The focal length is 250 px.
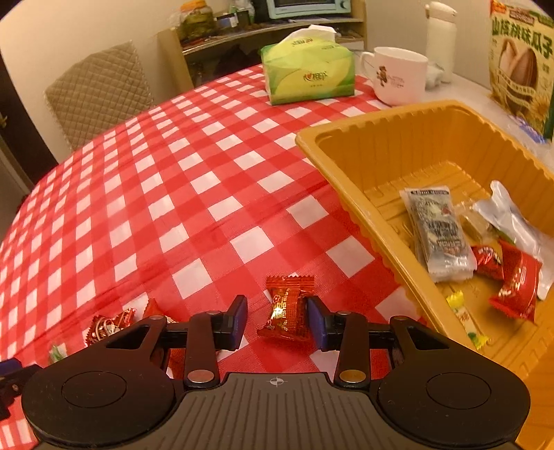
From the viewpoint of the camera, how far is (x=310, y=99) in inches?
13.87

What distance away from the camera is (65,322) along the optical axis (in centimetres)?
18.3

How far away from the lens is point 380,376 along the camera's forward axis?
12.5 centimetres

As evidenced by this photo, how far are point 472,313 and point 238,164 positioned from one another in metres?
0.266

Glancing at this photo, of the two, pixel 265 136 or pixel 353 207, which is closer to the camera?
pixel 353 207

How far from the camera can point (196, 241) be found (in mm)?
216

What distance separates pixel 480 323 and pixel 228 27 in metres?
1.164

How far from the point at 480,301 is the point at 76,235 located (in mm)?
425

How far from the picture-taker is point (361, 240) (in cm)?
19.6

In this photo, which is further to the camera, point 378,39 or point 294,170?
point 378,39

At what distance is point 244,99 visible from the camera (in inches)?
15.34

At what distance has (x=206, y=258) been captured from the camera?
0.204m

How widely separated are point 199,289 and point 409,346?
15.7cm

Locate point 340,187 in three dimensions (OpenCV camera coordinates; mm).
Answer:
(37, -30, 144)

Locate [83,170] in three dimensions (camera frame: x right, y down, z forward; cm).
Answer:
(-34.6, -12.3, 35.9)

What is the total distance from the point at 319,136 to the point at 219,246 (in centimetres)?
11.8

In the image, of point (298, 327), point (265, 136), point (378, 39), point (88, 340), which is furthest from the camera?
point (378, 39)

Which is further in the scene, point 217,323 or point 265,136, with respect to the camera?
point 265,136

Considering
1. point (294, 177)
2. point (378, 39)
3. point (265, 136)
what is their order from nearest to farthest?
point (294, 177), point (265, 136), point (378, 39)

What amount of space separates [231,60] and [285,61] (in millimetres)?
974

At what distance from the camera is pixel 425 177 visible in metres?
0.228

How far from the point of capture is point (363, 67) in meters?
0.329

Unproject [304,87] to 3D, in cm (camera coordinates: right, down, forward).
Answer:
(4.1, -22.3, 33.2)
